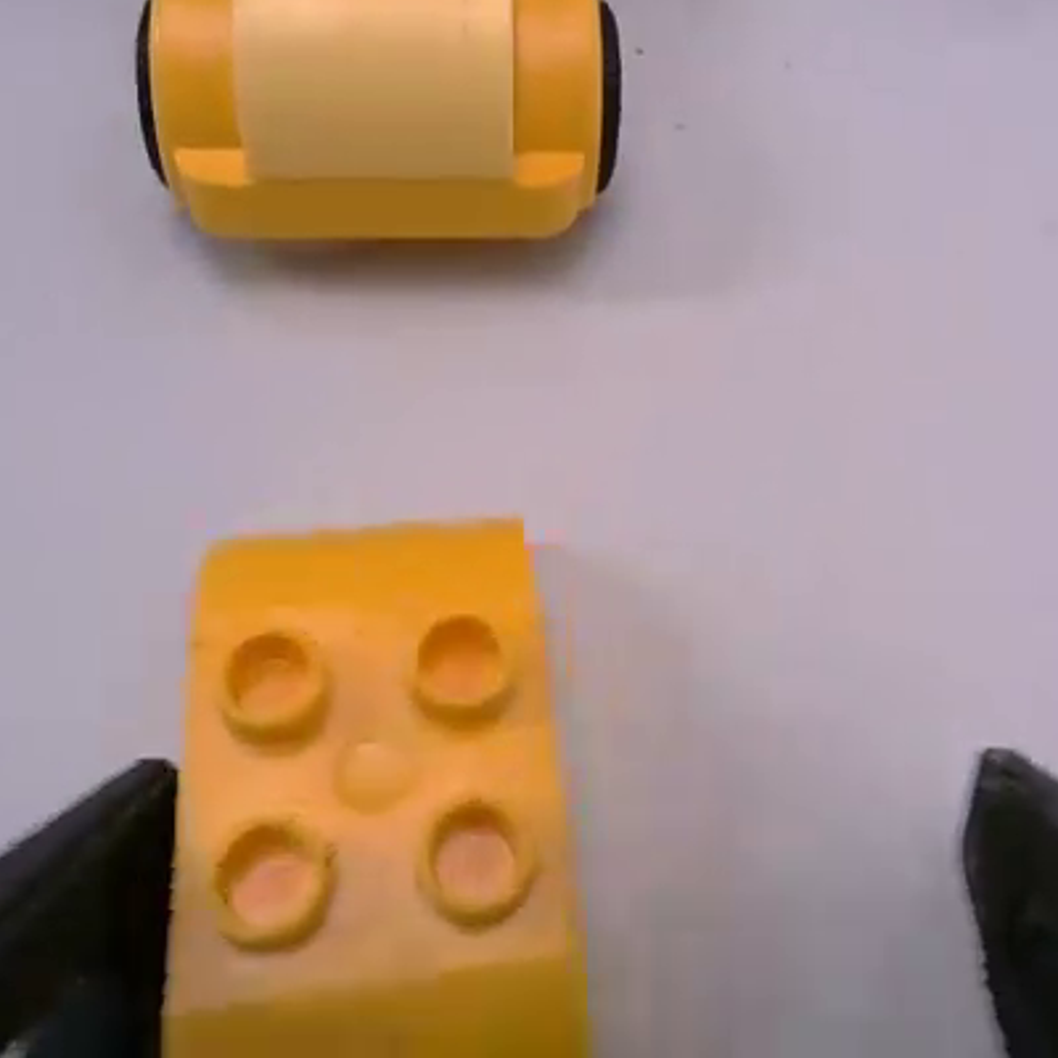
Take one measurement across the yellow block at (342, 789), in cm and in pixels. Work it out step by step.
True span ≈ 3.0 cm
Endpoints: (181, 789), (562, 789)
Span in the image = 562 - 181 = 381 px
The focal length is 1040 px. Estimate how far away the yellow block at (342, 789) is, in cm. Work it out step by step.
Depth = focal length · true span / span in the image = 1040 · 3.0 / 381 = 8.2 cm
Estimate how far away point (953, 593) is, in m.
0.127
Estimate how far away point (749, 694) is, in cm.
11.7
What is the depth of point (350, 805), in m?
0.082
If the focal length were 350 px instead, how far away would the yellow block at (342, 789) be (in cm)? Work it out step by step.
Depth = focal length · true span / span in the image = 350 · 3.0 / 381 = 2.8 cm
